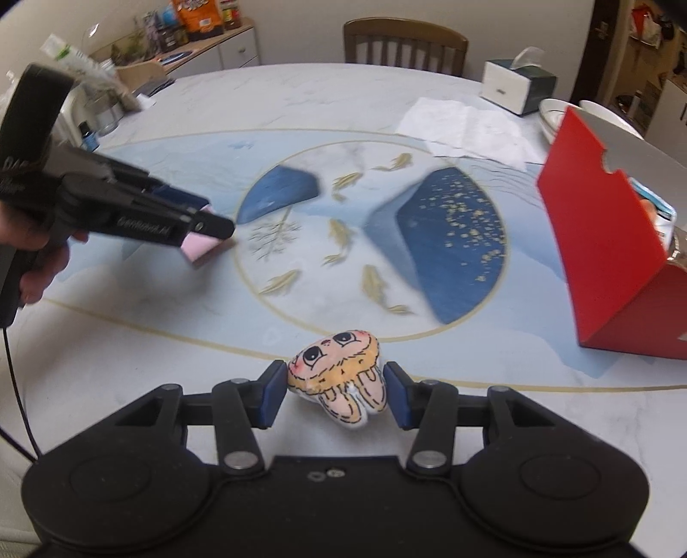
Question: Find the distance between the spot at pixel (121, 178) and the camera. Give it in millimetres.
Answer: 194 mm

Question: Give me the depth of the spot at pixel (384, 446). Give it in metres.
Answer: 0.173 m

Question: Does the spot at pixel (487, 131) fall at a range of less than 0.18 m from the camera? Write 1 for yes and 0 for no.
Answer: 0

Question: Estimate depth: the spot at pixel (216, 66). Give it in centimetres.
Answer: 77.6 cm

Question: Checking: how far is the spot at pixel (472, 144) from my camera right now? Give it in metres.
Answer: 0.338 m

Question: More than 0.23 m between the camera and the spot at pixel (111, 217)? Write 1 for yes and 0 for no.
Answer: 0

